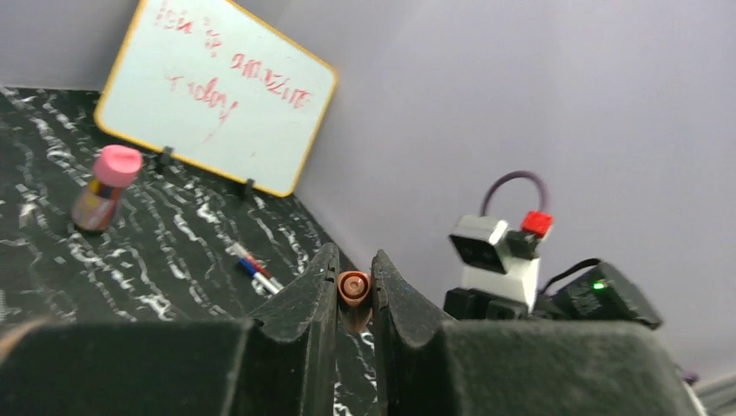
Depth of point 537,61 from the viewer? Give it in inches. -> 24.1 inches
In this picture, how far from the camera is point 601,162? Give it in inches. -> 23.8 inches
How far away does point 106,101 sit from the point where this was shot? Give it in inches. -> 22.1 inches
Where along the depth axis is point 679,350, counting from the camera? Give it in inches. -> 24.2 inches
